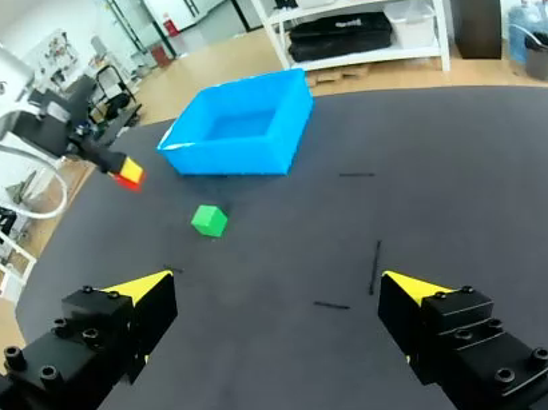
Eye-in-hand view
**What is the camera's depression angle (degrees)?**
47

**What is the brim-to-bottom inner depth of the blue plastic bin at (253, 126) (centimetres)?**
7.2

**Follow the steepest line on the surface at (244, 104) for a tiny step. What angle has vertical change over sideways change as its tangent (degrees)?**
84

